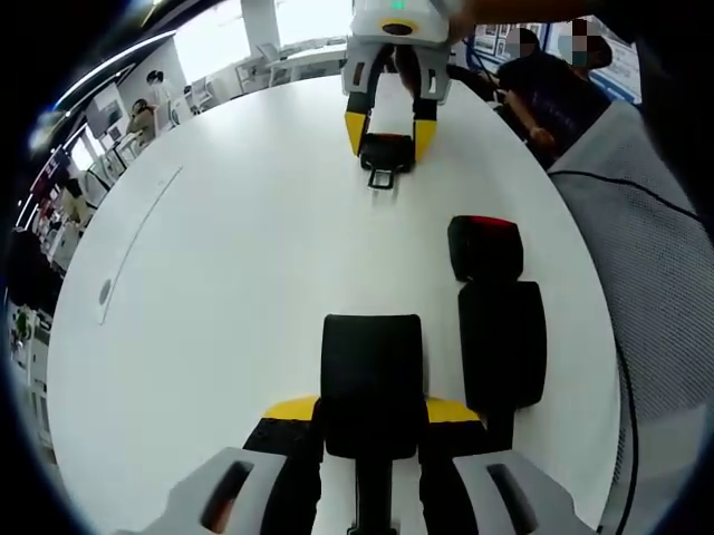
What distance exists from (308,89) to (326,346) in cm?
57.2

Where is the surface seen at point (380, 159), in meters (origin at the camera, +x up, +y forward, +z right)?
(0.122, 0.207, 0.013)

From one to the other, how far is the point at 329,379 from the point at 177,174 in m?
0.407

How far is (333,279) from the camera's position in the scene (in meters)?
0.167

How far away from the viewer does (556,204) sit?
204mm

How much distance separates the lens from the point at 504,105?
68.5 centimetres

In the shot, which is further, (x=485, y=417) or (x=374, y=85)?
(x=374, y=85)

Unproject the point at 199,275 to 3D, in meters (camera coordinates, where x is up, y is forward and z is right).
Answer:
(0.008, 0.173, -0.150)

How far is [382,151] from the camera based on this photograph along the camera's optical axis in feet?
0.678

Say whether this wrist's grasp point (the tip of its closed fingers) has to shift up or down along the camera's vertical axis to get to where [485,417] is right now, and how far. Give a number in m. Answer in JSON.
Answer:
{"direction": "down", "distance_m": 0.022}

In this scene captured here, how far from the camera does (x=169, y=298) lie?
0.165 meters

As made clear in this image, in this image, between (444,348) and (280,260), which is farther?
(280,260)

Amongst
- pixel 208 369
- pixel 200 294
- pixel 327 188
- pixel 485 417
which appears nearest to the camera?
pixel 485 417

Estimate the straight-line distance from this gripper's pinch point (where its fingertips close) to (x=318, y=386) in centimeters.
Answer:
3.9

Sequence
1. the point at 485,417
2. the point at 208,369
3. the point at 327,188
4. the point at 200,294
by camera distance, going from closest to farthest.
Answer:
1. the point at 485,417
2. the point at 208,369
3. the point at 200,294
4. the point at 327,188

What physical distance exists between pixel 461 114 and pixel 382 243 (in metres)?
0.326

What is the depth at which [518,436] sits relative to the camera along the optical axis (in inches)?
4.39

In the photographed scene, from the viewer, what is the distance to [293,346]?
0.481ft

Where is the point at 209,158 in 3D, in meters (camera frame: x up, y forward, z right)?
(0.198, 0.271, -0.247)

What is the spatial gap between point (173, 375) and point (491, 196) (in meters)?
0.334

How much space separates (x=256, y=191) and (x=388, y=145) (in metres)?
0.145

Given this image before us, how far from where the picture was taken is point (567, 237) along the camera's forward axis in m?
0.182

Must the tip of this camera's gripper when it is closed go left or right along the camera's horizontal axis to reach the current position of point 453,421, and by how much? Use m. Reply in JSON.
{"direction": "right", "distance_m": 0.030}

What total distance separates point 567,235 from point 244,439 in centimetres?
34.1

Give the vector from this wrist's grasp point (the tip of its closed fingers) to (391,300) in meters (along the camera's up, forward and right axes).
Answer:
(0.048, 0.043, 0.013)

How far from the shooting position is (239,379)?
13.6 centimetres
